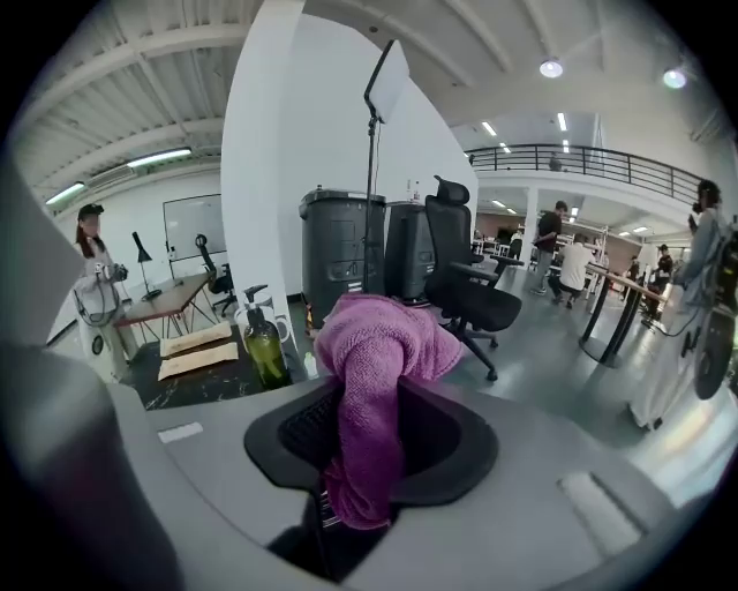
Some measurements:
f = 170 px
Which has more distance from the camera: the spot at (245, 179) or the purple terry cloth at pixel (373, 345)?
The spot at (245, 179)
How far back from the lens is the spot at (494, 300)?
90.3 centimeters
Which is the more distant of the spot at (394, 210) and the spot at (332, 226)?
The spot at (394, 210)
Say the depth of the spot at (383, 389).
8.5 centimeters
Where along the depth axis is the spot at (255, 328), counting from the camera?
25.4 centimeters
The spot at (311, 234) — depth?
104.2 centimeters
How far does the spot at (494, 300) sit from the purple terry cloth at pixel (373, 345)?
109.0 centimeters
Q: distance between the spot at (245, 179) and the spot at (394, 210)?
126.9 centimeters
